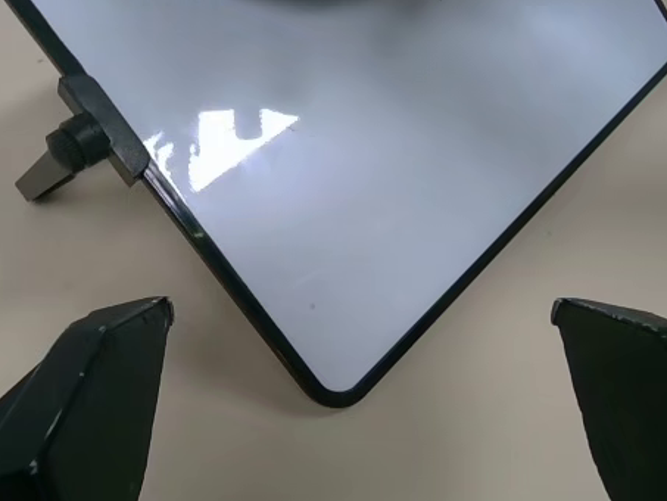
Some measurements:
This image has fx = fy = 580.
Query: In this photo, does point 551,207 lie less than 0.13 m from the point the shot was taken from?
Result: No.
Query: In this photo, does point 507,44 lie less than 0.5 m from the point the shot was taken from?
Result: Yes.
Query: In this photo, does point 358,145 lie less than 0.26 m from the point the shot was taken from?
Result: Yes.
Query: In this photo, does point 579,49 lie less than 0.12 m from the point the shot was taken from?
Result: No.
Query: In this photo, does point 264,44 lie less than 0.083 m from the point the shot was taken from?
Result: No.
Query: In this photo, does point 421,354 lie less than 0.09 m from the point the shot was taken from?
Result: No.
